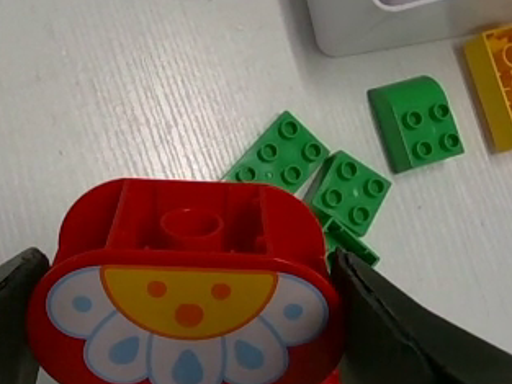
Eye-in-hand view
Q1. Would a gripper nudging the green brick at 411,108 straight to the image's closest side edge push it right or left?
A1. right

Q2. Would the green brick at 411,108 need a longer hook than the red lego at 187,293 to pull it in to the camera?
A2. yes

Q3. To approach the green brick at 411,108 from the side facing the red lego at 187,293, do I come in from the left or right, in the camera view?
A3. left

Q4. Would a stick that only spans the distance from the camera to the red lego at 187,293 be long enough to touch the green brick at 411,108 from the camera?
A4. no

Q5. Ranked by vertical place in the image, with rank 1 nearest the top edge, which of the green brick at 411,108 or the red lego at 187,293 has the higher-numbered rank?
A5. the red lego

